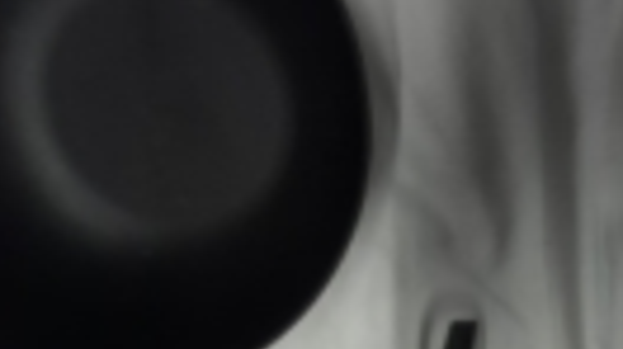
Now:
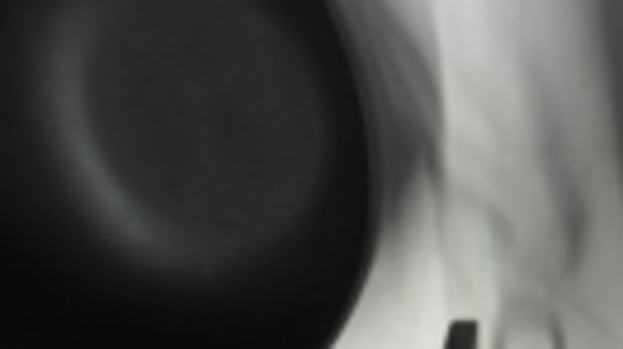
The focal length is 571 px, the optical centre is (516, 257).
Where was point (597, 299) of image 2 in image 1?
[516, 294]
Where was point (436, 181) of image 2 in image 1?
[387, 183]
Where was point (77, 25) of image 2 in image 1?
[41, 6]
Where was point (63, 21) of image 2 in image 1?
[27, 0]
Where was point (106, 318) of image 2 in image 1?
[38, 290]
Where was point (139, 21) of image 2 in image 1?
[109, 10]
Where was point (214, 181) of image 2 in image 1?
[166, 167]
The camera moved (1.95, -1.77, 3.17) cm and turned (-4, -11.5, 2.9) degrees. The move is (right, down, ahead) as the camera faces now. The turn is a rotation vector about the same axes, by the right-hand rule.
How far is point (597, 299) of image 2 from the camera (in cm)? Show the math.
Match in image 1: (516, 294)
Lens distortion: small
Corrected for the turn = (516, 294) rotated by (4, 11.5, -2.9) degrees = (633, 251)
Parallax in y = 251 - 299 = -48 px
Pixels from centre = 251 - 257 = -6 px
Depth = (focal length · move down - pixels from centre · move ahead) / parallax = (571 · (-1.77) - (-6) · 3.17) / (-48) = (-1010.67 - (-19.02)) / (-48) = -991.65 / (-48) = 20.7 cm
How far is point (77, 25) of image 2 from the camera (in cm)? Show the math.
Match in image 1: (41, 6)
Lens distortion: small
Corrected for the turn = (41, 6) rotated by (4, 11.5, -2.9) degrees = (188, 13)
Parallax in x = 188 - 77 = 111 px
Pixels from centre = 188 - 516 = -328 px
Depth = (focal length · move right - pixels from centre · move ahead) / parallax = (571 · 1.95 - (-328) · 3.17) / 111 = (1113.45 - (-1039.76)) / 111 = 2153.21 / 111 = 19.4 cm
